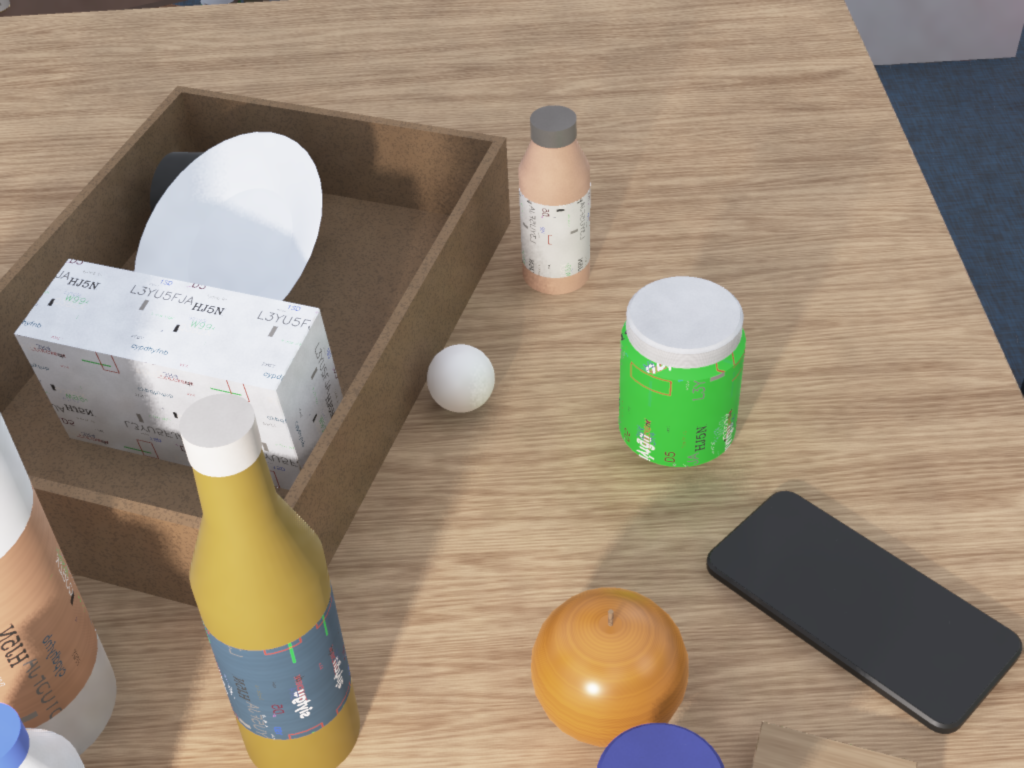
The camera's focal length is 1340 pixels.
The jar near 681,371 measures 7cm across.
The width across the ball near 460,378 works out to 4cm.
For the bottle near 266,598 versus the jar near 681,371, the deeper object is the jar.
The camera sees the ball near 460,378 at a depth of 82cm.
